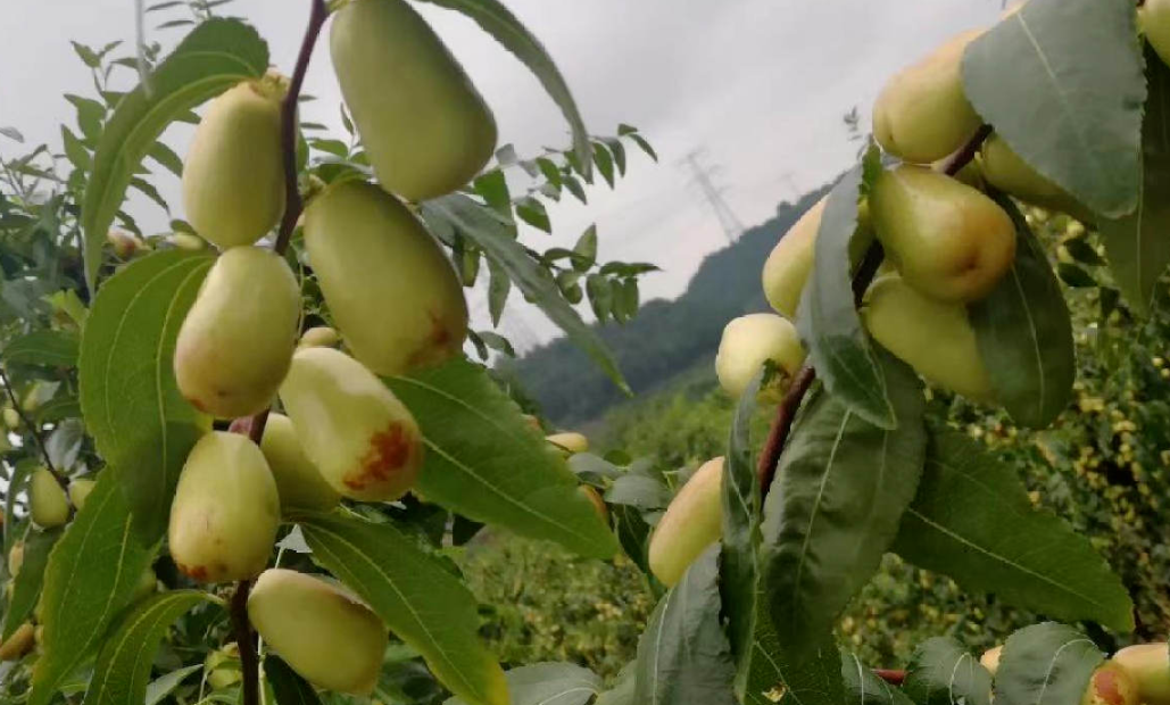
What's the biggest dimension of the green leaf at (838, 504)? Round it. 7 cm
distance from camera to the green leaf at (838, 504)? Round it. 39 cm
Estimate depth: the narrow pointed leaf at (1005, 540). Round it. 40 cm
